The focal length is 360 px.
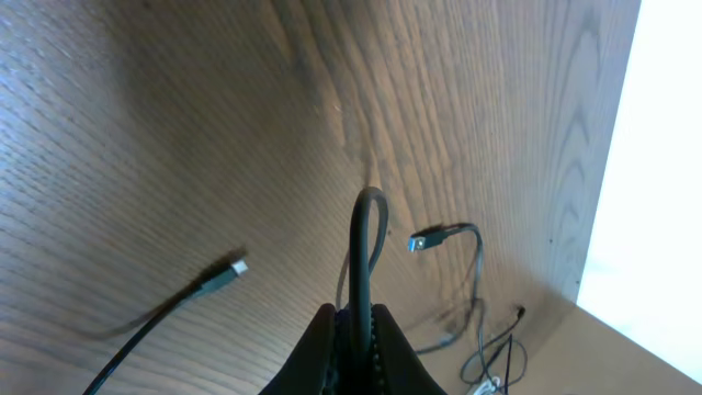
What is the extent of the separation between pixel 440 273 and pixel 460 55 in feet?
0.747

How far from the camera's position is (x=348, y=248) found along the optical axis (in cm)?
26.3

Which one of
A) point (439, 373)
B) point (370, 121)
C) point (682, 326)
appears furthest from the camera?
point (682, 326)

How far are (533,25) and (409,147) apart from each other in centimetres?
14.0

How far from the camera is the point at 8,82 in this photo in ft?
0.375

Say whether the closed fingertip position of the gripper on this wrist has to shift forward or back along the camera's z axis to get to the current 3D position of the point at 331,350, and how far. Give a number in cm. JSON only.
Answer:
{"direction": "back", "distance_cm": 2.4}

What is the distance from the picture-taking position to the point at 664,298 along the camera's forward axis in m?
0.725

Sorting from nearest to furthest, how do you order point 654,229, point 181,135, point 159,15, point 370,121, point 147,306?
point 159,15, point 181,135, point 147,306, point 370,121, point 654,229

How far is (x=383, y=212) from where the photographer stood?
266 millimetres

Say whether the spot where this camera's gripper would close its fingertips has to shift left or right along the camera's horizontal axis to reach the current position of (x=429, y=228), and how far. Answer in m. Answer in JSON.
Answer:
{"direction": "right", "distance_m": 0.069}

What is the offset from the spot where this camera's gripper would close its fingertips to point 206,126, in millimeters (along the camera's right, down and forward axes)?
(-65, -66, 64)

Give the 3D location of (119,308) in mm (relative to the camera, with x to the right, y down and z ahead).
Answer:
(-116, 55, 175)

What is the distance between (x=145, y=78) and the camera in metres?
0.136

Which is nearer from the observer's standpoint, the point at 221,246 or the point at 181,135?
the point at 181,135

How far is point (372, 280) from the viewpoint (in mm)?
303

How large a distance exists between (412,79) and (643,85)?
1.250 ft

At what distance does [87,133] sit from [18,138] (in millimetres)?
19

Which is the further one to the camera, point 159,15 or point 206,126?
point 206,126

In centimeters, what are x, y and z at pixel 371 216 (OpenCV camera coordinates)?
(1.3, 1.3, 25.9)

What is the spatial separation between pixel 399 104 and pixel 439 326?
1.079 ft

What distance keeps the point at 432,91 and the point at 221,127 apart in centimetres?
14.1

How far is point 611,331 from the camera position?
0.978m

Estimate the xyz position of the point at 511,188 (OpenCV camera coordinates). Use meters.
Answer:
(0.172, -0.011, 0.387)

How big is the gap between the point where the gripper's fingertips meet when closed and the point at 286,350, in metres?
0.208

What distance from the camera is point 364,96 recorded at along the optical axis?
0.204 meters

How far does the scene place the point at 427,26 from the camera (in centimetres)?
20.8

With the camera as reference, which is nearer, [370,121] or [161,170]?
[161,170]
